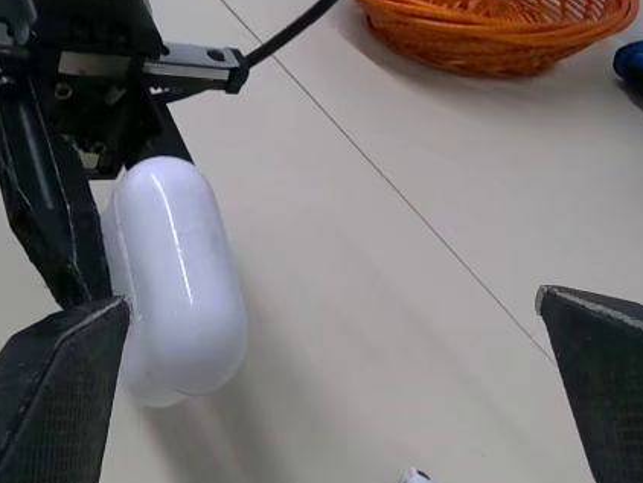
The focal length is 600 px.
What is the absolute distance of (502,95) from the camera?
0.53m

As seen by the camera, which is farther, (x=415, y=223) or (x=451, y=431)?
(x=415, y=223)

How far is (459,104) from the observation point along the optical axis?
0.51 metres

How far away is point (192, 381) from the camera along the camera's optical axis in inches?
4.47

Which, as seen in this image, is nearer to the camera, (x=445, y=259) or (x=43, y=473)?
(x=43, y=473)

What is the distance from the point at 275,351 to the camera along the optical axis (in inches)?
11.96

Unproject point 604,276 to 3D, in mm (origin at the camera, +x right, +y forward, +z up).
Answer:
(182, 391, -23)

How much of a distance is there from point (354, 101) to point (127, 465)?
335 mm

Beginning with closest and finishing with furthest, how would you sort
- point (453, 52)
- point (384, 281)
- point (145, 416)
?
point (145, 416)
point (384, 281)
point (453, 52)

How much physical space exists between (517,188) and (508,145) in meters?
0.05

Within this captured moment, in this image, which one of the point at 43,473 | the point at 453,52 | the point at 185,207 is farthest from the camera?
the point at 453,52

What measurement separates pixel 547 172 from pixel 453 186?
3.37 inches

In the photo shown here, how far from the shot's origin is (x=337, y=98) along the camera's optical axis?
48.3 centimetres

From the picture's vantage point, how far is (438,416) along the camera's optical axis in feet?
0.96

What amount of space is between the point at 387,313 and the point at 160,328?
236mm

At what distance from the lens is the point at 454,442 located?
28.5cm

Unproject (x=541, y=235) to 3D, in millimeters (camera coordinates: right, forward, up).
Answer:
(148, 409, 4)

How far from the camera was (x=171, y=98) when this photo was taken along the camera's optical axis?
0.18m

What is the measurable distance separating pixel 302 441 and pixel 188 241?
0.573 feet

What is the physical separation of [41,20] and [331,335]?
8.54 inches

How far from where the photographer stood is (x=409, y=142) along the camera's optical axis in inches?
18.01

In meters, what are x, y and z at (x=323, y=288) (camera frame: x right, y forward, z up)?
(0.001, 0.341, -0.027)
